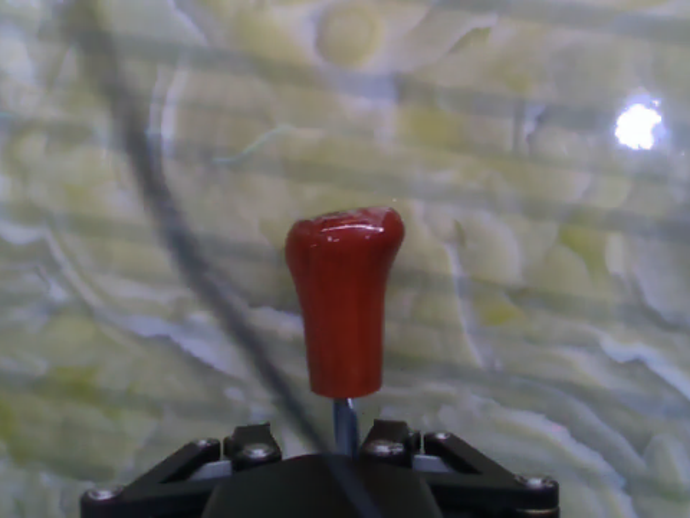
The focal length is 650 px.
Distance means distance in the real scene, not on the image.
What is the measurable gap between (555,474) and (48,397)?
24.5 centimetres

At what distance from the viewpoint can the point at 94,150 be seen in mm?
286

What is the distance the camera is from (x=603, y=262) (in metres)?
0.291

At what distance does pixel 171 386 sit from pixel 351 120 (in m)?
0.150

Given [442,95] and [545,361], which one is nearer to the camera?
[442,95]

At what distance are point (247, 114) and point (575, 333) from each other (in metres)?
0.176

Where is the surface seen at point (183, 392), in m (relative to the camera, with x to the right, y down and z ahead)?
(-0.077, 0.063, 0.309)

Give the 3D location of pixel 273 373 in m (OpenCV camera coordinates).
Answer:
(-0.034, 0.054, 0.306)

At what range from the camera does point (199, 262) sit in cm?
29.5

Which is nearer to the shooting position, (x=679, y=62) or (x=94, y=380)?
(x=679, y=62)

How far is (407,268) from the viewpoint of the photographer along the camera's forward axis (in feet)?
0.964

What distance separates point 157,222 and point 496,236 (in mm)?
152

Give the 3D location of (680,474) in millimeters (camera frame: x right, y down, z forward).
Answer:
(157, 101, 310)

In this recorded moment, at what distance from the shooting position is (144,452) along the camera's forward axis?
0.316 meters

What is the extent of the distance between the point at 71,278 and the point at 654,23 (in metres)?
0.276

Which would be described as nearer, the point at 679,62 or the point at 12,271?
the point at 679,62

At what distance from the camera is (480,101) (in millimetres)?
277

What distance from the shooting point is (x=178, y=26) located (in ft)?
0.899

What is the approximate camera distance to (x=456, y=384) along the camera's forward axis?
305 mm

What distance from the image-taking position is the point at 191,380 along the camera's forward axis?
307 mm

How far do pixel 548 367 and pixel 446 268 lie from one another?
0.066m
